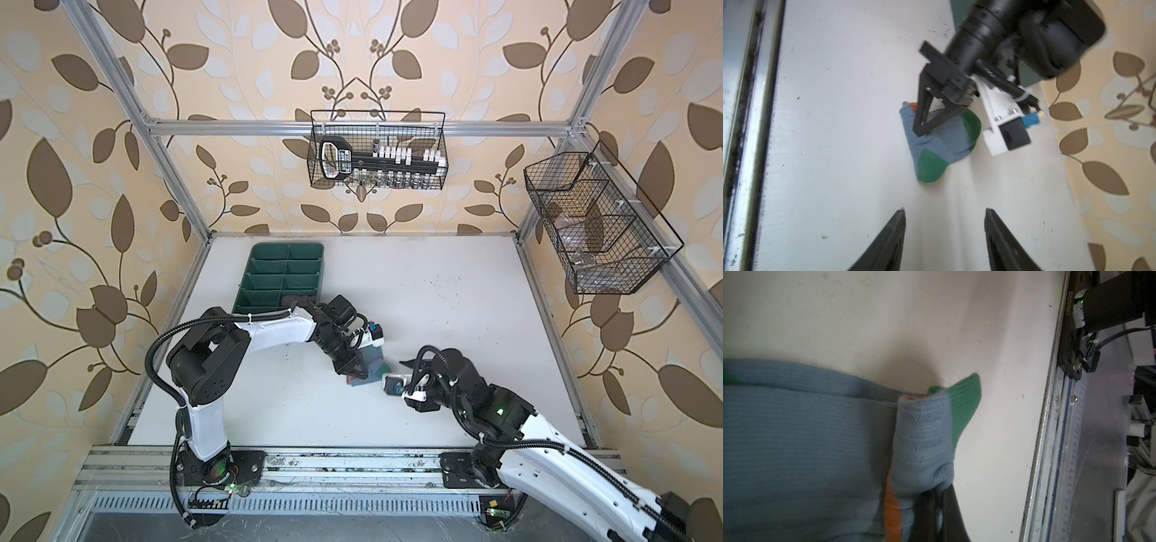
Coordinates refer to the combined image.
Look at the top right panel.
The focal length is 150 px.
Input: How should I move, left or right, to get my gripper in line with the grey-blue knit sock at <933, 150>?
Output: left
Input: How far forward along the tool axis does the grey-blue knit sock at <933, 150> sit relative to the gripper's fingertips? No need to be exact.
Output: 115mm
